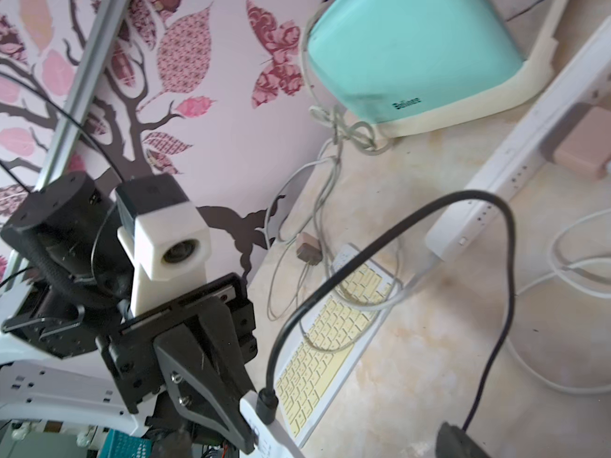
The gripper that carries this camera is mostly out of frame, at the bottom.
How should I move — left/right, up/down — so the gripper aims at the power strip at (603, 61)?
right: 234 millimetres and up: 115 millimetres
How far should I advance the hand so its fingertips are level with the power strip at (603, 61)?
234 millimetres
